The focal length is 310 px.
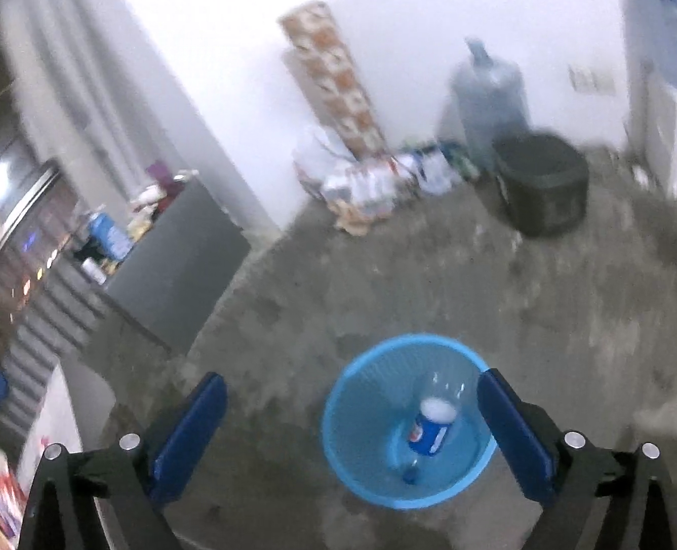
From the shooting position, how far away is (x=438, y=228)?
908 millimetres

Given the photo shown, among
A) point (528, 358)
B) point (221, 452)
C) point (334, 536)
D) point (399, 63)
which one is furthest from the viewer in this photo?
point (399, 63)

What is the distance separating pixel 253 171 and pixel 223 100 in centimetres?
32.0

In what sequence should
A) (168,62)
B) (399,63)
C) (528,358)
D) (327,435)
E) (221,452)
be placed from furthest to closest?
(399,63) > (168,62) > (221,452) > (528,358) > (327,435)

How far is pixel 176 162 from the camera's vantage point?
3.931ft

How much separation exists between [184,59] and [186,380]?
3.747 ft

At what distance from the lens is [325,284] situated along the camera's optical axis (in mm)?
954

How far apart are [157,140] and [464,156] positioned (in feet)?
4.23

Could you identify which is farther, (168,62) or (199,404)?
(168,62)

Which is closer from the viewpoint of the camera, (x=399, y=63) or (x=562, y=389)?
(x=562, y=389)

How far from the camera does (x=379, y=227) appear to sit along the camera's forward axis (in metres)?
1.03

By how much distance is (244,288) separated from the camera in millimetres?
1138

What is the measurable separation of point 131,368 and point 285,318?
0.89 m

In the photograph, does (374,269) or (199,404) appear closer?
(199,404)

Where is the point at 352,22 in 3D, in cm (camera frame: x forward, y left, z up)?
(91.0, -3.8, 97.9)

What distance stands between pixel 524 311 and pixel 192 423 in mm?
707

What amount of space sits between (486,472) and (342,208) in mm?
928

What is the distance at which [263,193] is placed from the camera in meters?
1.20

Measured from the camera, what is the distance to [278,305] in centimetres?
98.3

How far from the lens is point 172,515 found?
59.8cm

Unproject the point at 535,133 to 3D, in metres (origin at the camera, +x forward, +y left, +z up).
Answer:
(0.706, -0.562, 0.419)

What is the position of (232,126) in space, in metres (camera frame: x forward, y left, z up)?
(1.041, 0.406, 0.565)

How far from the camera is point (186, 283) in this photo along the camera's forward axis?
104.0 centimetres
